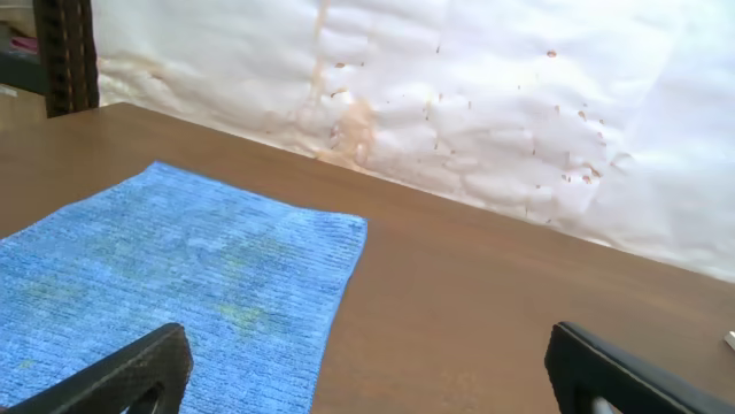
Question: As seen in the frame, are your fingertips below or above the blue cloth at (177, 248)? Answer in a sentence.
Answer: The fingertips appear below the blue cloth at (177, 248) in the frame.

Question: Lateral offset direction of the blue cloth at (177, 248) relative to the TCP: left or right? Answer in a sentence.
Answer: Relative to the end effector, the blue cloth at (177, 248) falls on the left.

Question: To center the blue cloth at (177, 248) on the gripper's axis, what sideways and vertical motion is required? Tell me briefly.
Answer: You'd move 0.19 meters left and 0.12 meters down.

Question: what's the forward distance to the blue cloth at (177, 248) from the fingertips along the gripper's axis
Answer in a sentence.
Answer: Projected onto the approach axis, the distance from the fingertips to the blue cloth at (177, 248) comes to 0.22 meters.

